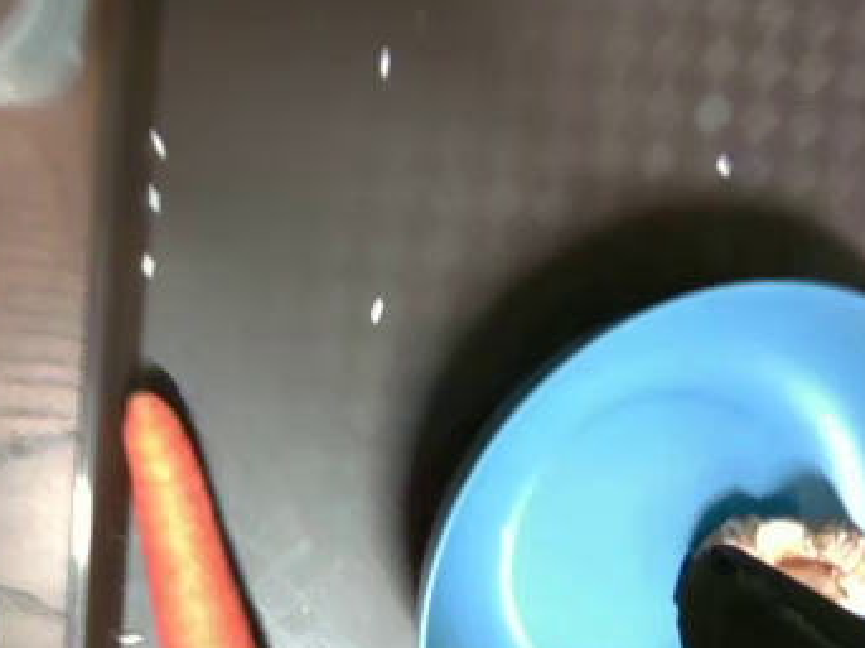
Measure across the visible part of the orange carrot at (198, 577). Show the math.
Actual span ≈ 2.3 cm
Opposite edges: (152, 593), (229, 568)
Span in the image = √((229 − 152)² + (593 − 568)²) = 81 px
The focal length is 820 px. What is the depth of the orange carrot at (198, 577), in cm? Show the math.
Depth = focal length × actual span / span in the image = 820 × 2.3 / 81 = 23.3 cm
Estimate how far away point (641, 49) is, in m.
0.263
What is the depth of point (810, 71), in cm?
27.4
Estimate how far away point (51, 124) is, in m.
0.237
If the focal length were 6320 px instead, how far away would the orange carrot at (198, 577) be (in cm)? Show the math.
Depth = focal length × actual span / span in the image = 6320 × 2.3 / 81 = 179.5 cm
